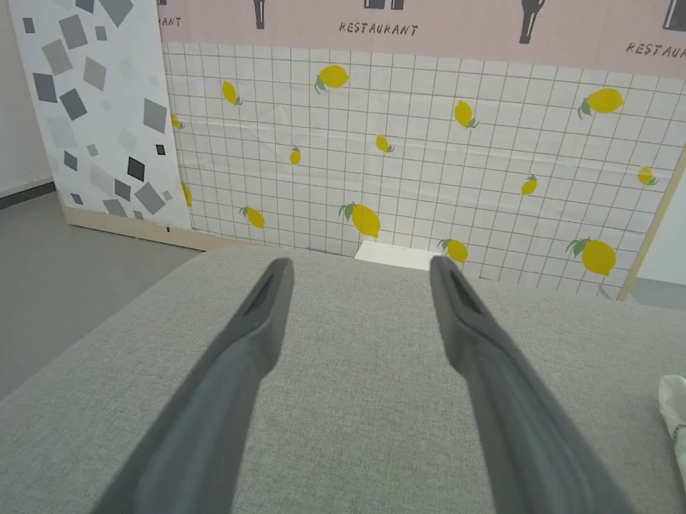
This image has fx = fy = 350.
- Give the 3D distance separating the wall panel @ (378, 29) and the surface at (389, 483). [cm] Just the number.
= 85.3
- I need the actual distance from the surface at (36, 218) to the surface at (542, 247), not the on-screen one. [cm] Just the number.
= 187.2
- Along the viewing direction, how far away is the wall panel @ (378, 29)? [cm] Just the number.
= 76.5
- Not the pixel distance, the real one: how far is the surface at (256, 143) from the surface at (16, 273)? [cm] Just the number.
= 87.7
